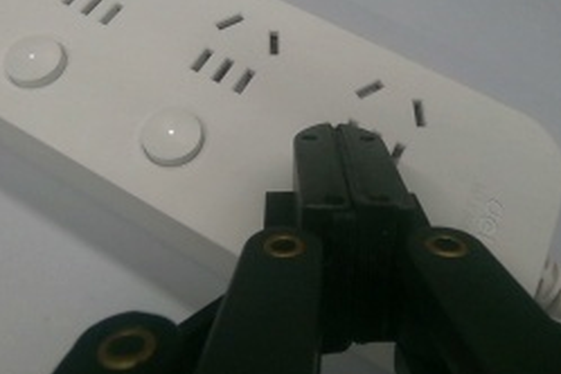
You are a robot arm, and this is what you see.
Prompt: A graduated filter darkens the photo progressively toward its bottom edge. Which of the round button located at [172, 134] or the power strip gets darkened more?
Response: the round button

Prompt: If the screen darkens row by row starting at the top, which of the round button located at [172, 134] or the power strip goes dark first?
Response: the power strip

